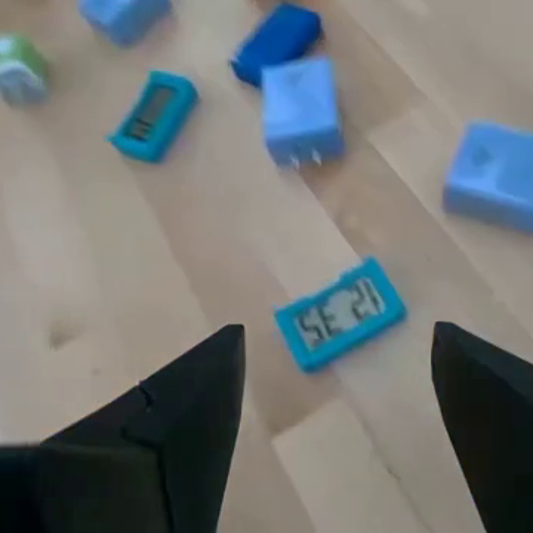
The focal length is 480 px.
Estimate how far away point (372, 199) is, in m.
0.28
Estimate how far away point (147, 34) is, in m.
0.38
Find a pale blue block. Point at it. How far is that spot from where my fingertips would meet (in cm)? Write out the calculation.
Where the fingertips would meet: pixel (344, 345), depth ≈ 10.9 cm
Pale blue block: pixel (298, 91), depth ≈ 29.1 cm
Ahead = object depth - fingertip depth = 29.1 - 10.9 = 18.2 cm
Right of the fingertips ≈ -1.0 cm
Down from the fingertips ≈ -12.3 cm
Straight-line distance = √(ahead² + right² + down²) = √(18.2² + (-1.0)² + (-12.3)²) = 22.0 cm
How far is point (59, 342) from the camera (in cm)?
29.7
